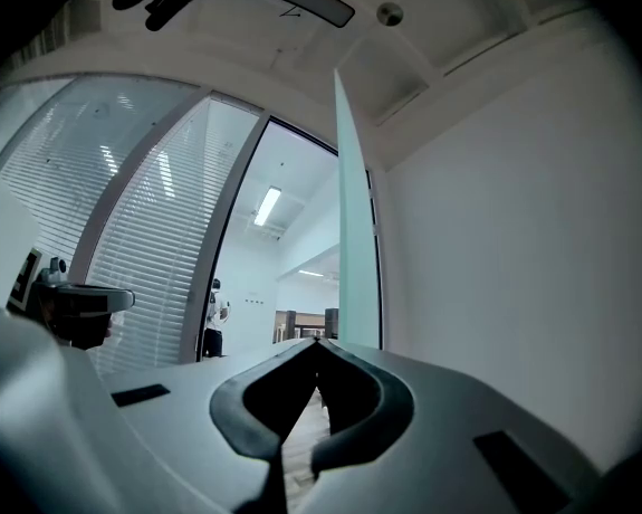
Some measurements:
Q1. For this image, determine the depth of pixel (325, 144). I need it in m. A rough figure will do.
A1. Around 1.11 m

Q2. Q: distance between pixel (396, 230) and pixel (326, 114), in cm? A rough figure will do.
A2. Around 123 cm

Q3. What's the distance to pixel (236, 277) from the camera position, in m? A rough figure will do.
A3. Around 3.53 m

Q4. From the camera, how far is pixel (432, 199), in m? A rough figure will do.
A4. Around 1.07 m

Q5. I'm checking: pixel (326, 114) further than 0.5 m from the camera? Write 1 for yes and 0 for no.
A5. 1

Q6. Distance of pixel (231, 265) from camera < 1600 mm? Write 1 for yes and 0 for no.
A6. 0

